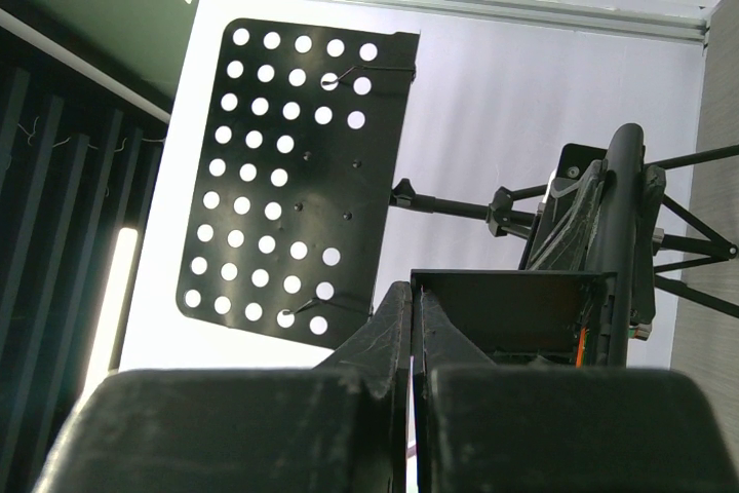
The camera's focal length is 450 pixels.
Guess how far the black cover plate at (x=338, y=187) is from the lens. I need it in cm. Leave out the unit.
Answer:
54.7
What is the longest dimension of the black cover plate at (x=338, y=187) (cm)? Leave out the unit.
Answer:
39.2
